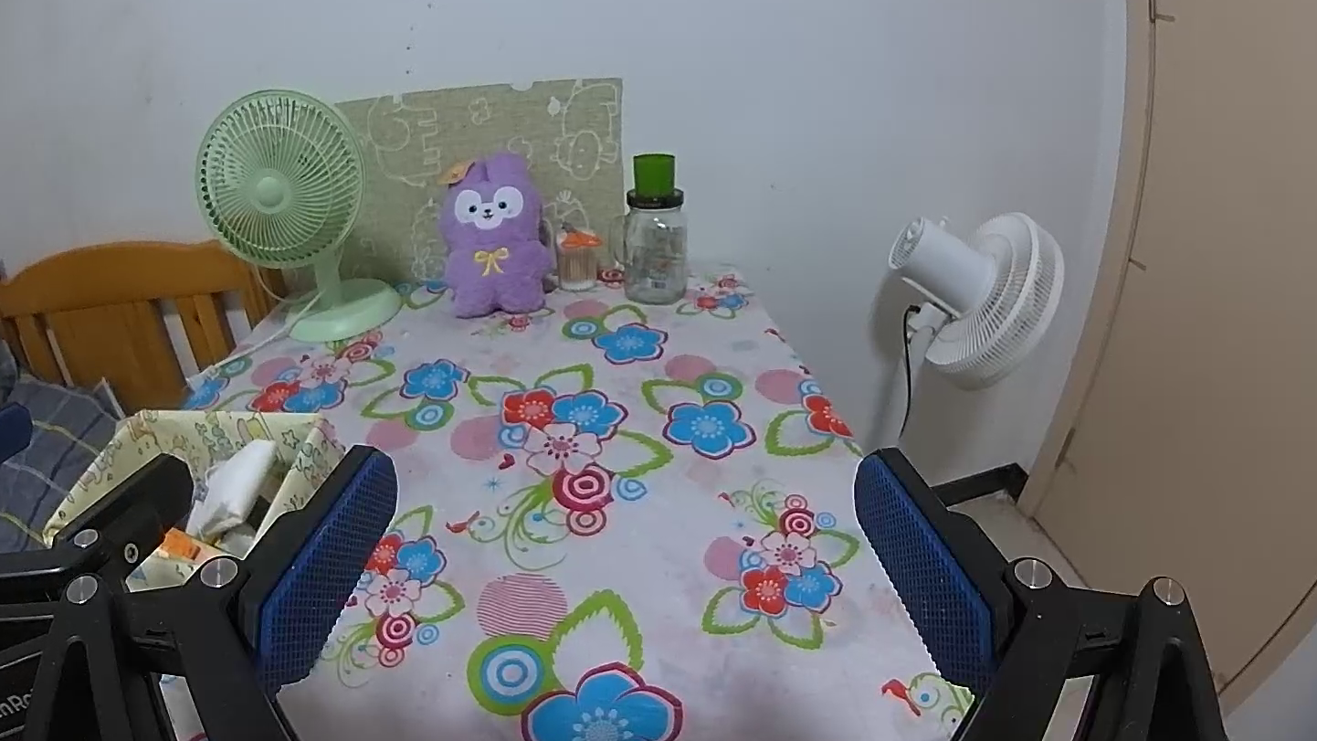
- From the camera's view, does the green desk fan at 280,167 sit to the right or to the left of the green lid?
= left
- Going by the photo, to move the purple plush toy to where the white floor fan at 991,287 is, would you go right or left?
= right
- Is the purple plush toy narrow enough to fit between gripper fingers opened all the way to 58 millimetres?
= Nope.
- Which way in the image, up or down, should the robot move the white floor fan at 991,287 to put it at the green desk fan at 280,167?
= up
